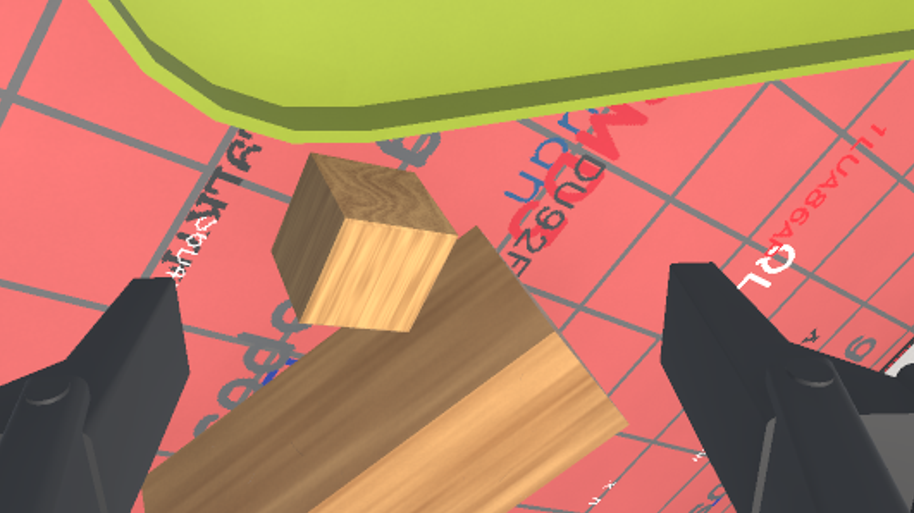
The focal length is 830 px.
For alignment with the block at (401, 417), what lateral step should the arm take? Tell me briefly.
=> 0.1 inches left or so.
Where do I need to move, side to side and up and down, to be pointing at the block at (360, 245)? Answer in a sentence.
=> Correction is 0.4 inches left and 0.0 inches up.
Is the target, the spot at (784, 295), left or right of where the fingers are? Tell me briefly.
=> From what I can see, right.
